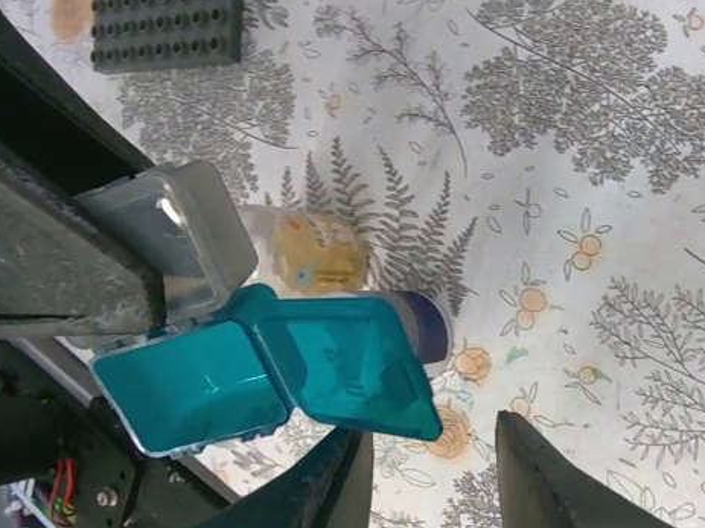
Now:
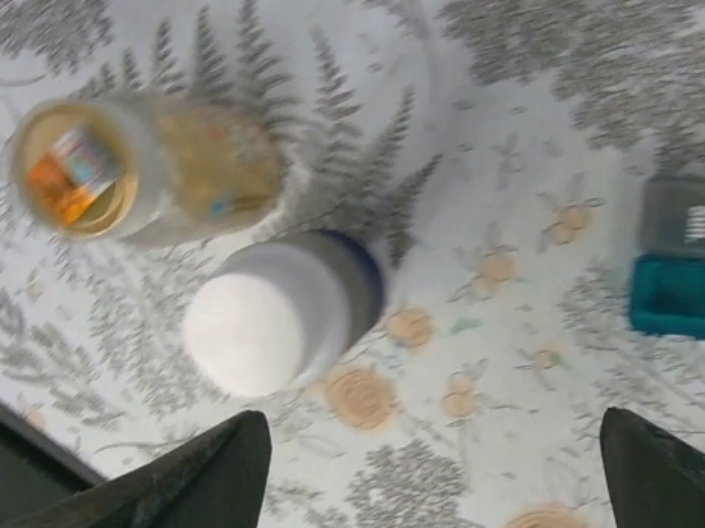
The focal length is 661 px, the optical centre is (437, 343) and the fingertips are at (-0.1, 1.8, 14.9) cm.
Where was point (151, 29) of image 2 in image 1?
[279, 176]
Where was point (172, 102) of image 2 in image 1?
[283, 214]
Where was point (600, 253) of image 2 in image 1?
[617, 271]
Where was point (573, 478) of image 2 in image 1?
[634, 488]
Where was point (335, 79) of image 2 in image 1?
[396, 179]
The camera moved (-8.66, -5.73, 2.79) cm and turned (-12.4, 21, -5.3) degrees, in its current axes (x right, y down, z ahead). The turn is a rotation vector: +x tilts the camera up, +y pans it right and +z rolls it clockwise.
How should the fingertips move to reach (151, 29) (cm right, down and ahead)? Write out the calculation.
In image 1: (279, 176)
Lens distortion: small
With the camera's turn undone = (279, 176) rotated by (12.4, -21, 5.3) degrees = (-19, -70)
Parallax in x = -19 − 151 = -170 px
Pixels from centre = -19 − 437 = -456 px
Depth = (focal length × move right − pixels from centre × move ahead) ÷ parallax = (661 × (-8.66) − (-456) × 2.79) ÷ (-170) = (-5724.26 − (-1272.24)) ÷ (-170) = -4452.02 ÷ (-170) = 26.2 cm
Right of the camera ≈ -11.5 cm
Down from the camera ≈ -12.6 cm
From the fingertips = (right, down, depth) − fingertips = (-11.5, -12.6, 26.2) − (-0.1, 1.8, 14.9) = (-11.4, -14.4, 11.3) cm
Between the fingers? no
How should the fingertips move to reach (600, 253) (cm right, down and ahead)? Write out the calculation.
In image 1: (617, 271)
Lens distortion: small
With the camera's turn undone = (617, 271) rotated by (12.4, -21, 5.3) degrees = (385, 130)
Parallax in x = 385 − 600 = -215 px
Pixels from centre = 385 − 437 = -52 px
Depth = (focal length × move right − pixels from centre × move ahead) ÷ parallax = (661 × (-8.66) − (-52) × 2.79) ÷ (-215) = (-5724.26 − (-145.08)) ÷ (-215) = -5579.18 ÷ (-215) = 25.9 cm
Right of the camera = (x − centre x) × depth ÷ focal length = (600 − 437) × 25.9 ÷ 661 = 6.4 cm
Down from the camera = (y − centre y) × depth ÷ focal length = (253 − 343) × 25.9 ÷ 661 = -3.5 cm
From the fingertips = (right, down, depth) − fingertips = (6.4, -3.5, 25.9) − (-0.1, 1.8, 14.9) = (6.5, -5.3, 11.0) cm
Between the fingers? no
